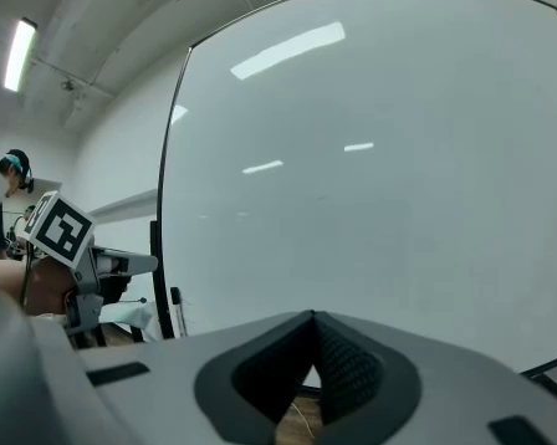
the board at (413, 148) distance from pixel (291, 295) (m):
0.257
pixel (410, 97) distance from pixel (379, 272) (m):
0.229
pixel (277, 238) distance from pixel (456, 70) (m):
0.362
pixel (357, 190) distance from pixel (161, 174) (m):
0.481
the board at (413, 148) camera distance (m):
0.175
